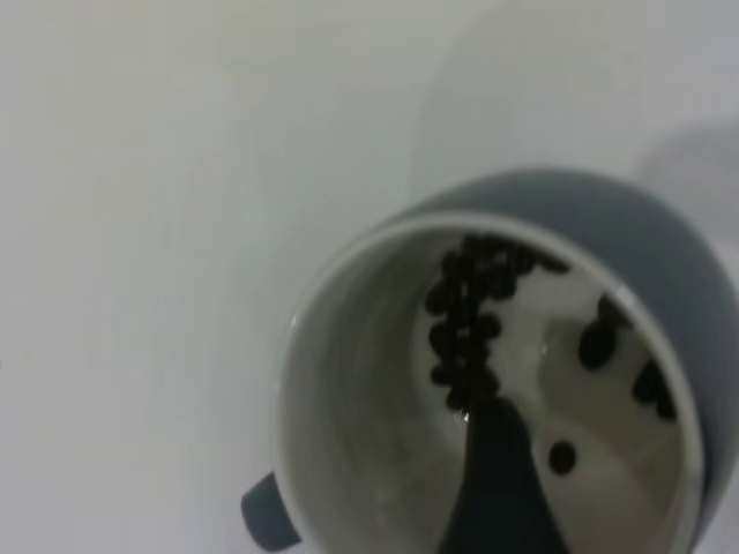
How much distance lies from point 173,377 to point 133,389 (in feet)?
0.074

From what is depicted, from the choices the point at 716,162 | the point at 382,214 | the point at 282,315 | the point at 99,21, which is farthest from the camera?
the point at 99,21

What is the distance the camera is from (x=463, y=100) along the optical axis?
0.212 m

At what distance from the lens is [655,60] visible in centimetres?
18.8

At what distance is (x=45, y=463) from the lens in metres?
0.321

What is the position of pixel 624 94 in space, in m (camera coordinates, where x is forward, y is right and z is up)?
(0.193, 0.067, 0.052)

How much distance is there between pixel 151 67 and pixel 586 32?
16.1 cm

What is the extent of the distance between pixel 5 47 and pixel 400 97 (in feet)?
0.622

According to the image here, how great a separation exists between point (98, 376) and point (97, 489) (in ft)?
0.166

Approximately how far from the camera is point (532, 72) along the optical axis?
0.664ft

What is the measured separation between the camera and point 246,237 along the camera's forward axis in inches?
10.24

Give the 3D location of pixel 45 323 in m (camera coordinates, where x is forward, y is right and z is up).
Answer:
(0.311, -0.144, -0.017)

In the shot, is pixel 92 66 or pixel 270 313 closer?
pixel 270 313

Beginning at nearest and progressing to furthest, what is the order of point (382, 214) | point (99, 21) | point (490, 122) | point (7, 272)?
point (490, 122)
point (382, 214)
point (99, 21)
point (7, 272)

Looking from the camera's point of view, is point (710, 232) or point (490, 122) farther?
point (490, 122)

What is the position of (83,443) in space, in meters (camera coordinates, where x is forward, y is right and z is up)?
(0.309, -0.127, -0.069)

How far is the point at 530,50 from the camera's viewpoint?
0.202 m

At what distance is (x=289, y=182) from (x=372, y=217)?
36 millimetres

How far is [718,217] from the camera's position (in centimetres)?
18.6

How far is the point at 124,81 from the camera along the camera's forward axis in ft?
0.911

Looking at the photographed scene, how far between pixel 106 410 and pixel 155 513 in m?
0.048

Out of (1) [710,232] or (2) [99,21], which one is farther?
(2) [99,21]

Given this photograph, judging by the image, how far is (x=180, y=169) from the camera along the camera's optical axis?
27.0 centimetres
